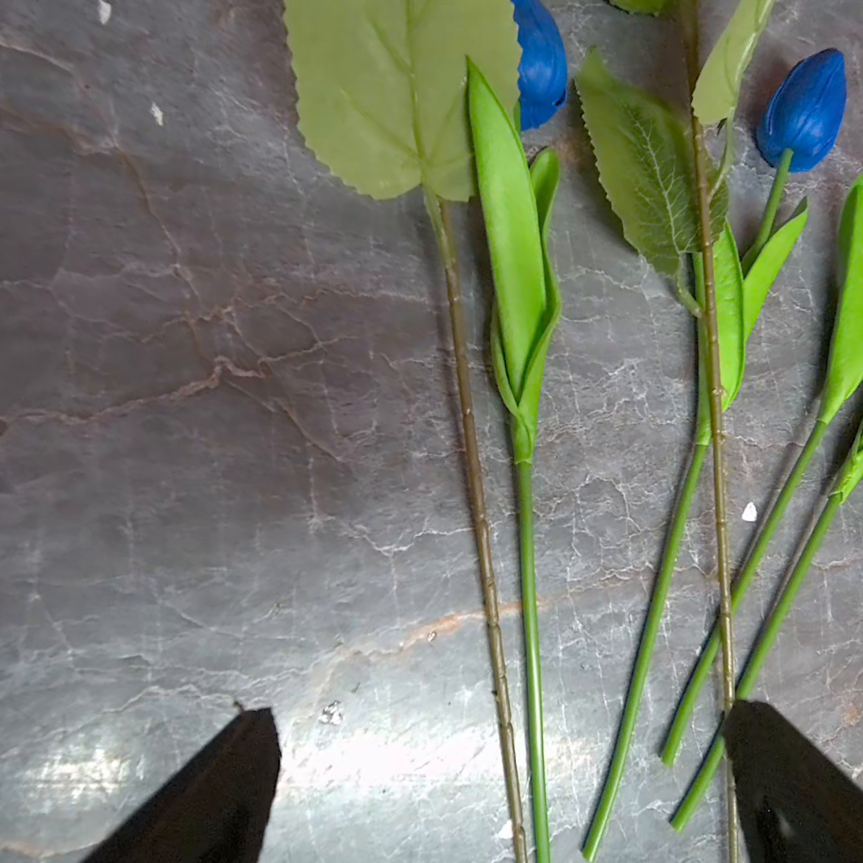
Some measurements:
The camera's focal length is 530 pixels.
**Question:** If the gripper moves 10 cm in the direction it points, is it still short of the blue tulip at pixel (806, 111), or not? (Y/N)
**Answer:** Y.

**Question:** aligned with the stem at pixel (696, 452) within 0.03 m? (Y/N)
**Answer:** N.

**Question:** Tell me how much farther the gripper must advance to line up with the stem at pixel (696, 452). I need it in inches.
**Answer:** 5.3

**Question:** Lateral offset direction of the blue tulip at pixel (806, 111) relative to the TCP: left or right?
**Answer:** right

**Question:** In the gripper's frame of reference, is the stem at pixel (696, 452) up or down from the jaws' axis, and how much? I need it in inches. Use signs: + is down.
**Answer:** 0.9

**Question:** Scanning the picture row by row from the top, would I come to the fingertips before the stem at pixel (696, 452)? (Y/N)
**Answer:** N.

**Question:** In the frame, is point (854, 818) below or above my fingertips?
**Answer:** Below.

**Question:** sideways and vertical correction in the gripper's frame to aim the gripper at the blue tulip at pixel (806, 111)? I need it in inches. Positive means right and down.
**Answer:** [5.1, -3.9]

